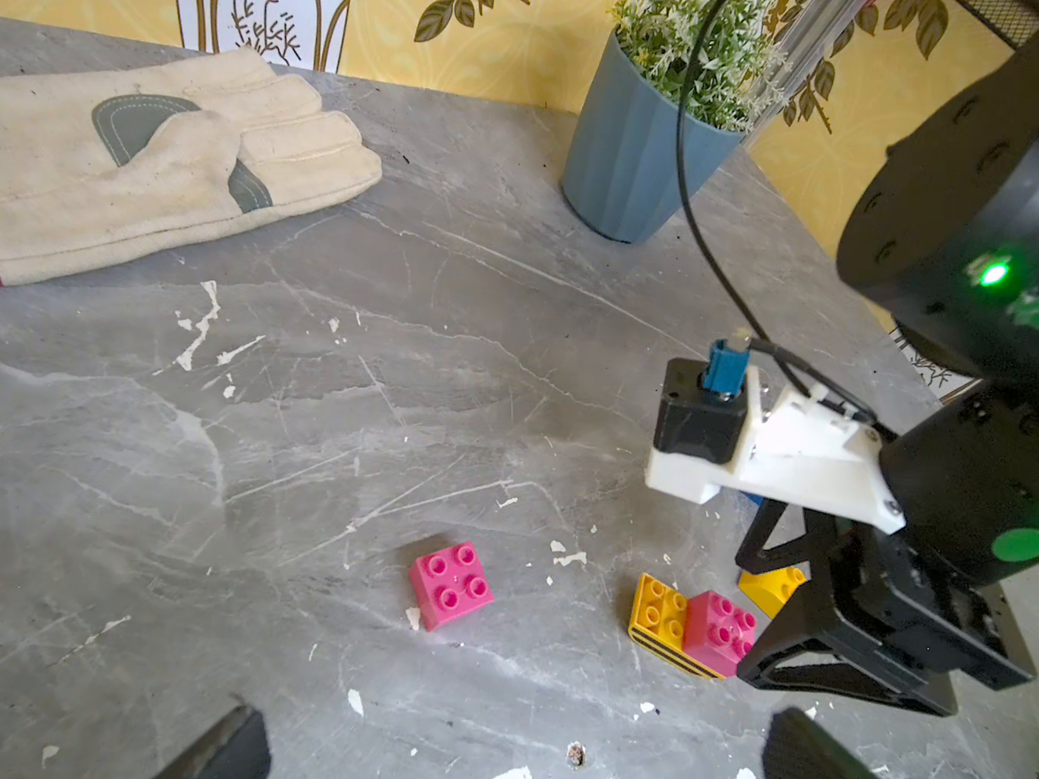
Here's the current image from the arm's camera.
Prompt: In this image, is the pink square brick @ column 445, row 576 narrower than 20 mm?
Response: no

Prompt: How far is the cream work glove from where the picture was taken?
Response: roughly 282 mm

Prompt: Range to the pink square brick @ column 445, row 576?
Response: roughly 251 mm

